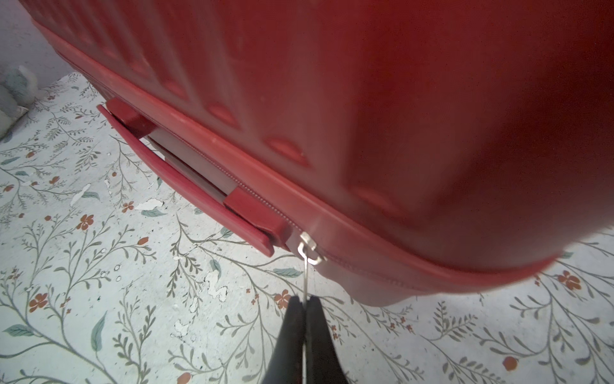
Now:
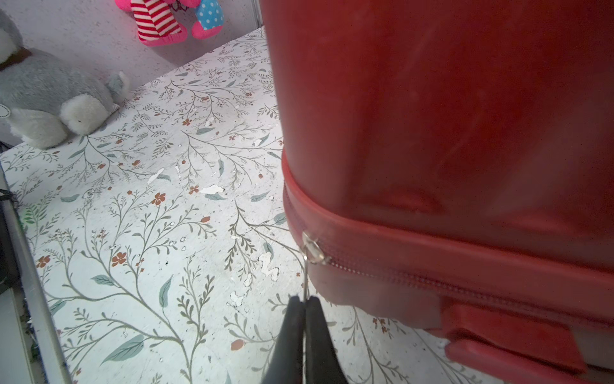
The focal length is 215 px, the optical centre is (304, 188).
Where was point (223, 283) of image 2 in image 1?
[165, 312]
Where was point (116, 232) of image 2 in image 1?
[33, 270]
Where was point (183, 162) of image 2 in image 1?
[114, 174]
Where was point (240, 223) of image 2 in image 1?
[182, 241]
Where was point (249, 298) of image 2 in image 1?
[196, 324]
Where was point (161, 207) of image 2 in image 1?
[88, 232]
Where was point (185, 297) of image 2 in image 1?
[123, 335]
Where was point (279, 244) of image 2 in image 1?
[226, 260]
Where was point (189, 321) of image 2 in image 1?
[128, 362]
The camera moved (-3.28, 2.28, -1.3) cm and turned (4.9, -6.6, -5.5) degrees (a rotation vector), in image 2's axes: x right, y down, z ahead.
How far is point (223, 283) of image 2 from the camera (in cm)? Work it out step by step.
Same point in image 1: (165, 312)
Lens distortion: small, but non-square pixels can throw off triangulation
Depth by eye ≈ 21.2 cm
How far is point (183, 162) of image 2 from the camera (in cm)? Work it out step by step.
Same point in image 1: (114, 174)
Lens distortion: small
Without the rotation = (114, 174) rotated by (-4.9, 6.6, 5.5) degrees = (156, 177)
Disparity in x = 156 - 183 = -27 px
Pixels from centre = 156 - 304 = -148 px
Depth = (focal length × move right - pixels from centre × move ahead) / disparity = (215 × (-3.28) - (-148) × (-1.3)) / (-27) = (-705.2 - 192.4) / (-27) = -897.6 / (-27) = 33.2 cm
